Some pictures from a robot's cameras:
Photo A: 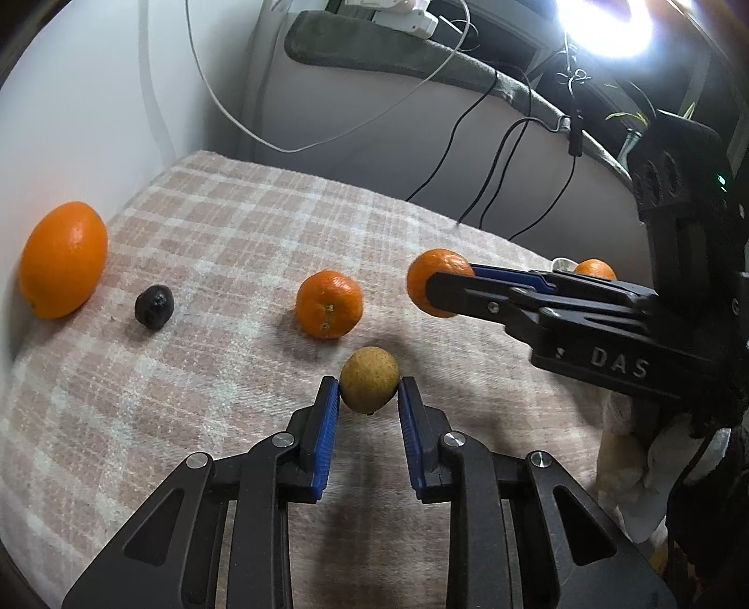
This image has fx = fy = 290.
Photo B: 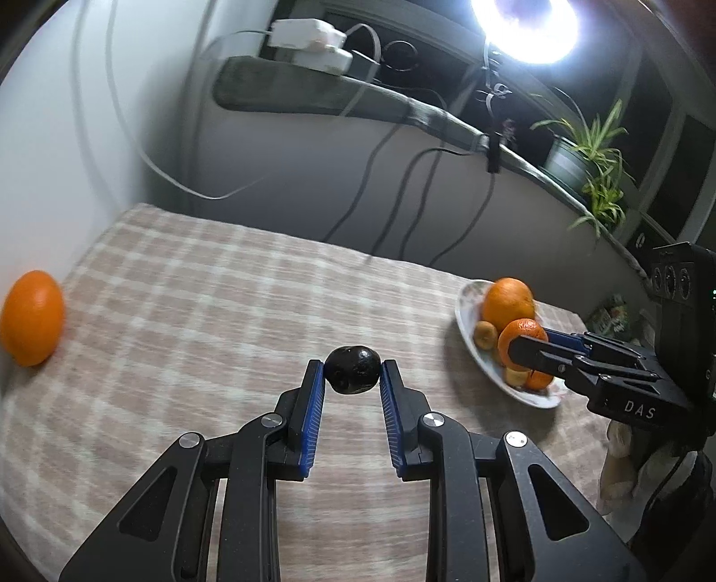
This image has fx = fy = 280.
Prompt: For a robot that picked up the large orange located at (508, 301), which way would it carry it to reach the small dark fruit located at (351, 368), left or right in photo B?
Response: left

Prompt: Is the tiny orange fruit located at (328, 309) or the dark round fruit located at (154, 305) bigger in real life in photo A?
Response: tiny orange fruit

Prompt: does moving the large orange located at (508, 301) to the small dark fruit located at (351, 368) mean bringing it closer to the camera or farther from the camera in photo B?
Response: closer

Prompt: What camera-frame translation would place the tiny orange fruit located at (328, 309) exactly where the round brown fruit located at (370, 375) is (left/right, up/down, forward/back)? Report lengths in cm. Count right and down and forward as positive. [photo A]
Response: (2.0, 2.7, -2.6)

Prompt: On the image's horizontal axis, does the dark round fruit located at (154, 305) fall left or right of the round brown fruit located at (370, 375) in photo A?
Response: left

